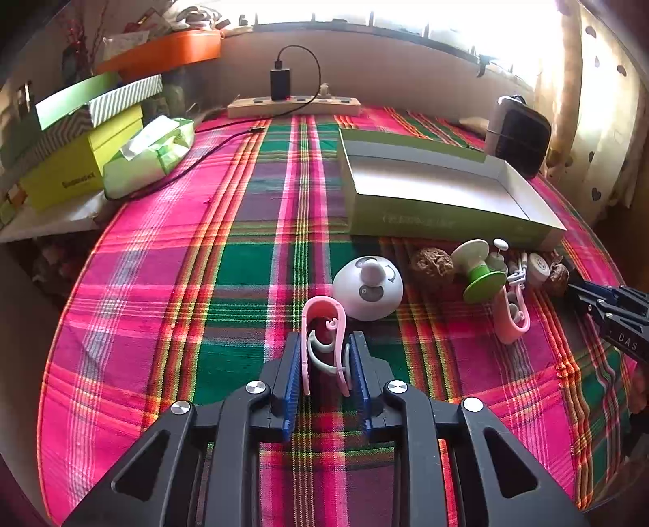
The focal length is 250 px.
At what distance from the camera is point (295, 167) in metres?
0.249

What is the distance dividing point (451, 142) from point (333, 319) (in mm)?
433

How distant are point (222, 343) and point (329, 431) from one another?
0.072 m

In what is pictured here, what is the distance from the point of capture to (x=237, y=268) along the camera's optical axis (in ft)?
0.521

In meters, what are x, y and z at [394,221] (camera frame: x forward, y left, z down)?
(0.168, -0.049, -0.038)

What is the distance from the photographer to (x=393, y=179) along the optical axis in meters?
0.239

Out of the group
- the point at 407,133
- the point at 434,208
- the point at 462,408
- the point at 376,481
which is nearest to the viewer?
the point at 462,408

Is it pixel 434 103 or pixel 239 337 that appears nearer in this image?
pixel 239 337

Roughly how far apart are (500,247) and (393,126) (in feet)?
1.131

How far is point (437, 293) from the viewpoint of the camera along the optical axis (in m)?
0.154

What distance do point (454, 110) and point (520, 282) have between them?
1.997 feet

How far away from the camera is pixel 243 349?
12.5 centimetres

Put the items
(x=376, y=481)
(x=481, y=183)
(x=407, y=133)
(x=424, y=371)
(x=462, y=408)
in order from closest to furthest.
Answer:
1. (x=462, y=408)
2. (x=376, y=481)
3. (x=424, y=371)
4. (x=481, y=183)
5. (x=407, y=133)

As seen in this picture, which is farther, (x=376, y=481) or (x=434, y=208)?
(x=434, y=208)

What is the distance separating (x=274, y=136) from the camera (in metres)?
0.310

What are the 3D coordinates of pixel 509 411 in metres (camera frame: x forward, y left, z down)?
(0.101, -0.109, 0.080)

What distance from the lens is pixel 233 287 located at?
0.150 metres

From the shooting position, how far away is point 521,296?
0.437 feet

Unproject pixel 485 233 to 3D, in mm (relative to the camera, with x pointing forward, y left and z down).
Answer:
(177, -136, -35)

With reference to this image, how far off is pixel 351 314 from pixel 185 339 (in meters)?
0.095

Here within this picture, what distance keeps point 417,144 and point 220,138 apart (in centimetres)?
27.5

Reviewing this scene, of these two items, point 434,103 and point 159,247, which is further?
point 434,103

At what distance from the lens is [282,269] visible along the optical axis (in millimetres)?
160
